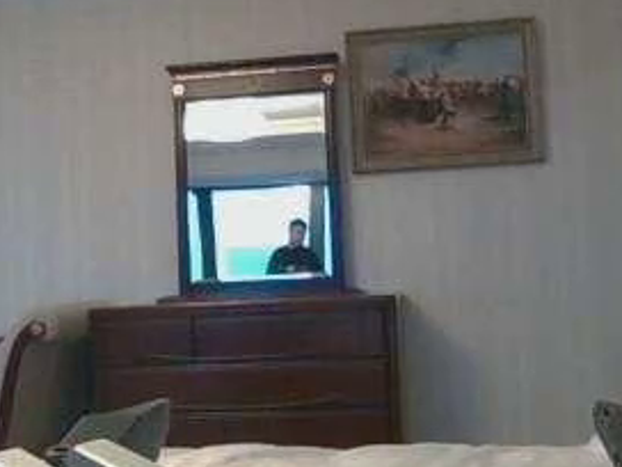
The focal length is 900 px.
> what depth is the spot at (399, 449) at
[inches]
64.9 inches
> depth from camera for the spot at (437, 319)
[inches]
140.9 inches
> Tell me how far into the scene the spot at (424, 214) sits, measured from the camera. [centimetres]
360.5 centimetres
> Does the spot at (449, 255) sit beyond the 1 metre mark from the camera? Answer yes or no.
yes
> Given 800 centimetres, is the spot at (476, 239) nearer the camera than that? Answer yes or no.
yes
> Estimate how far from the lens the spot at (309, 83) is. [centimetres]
365.7 centimetres
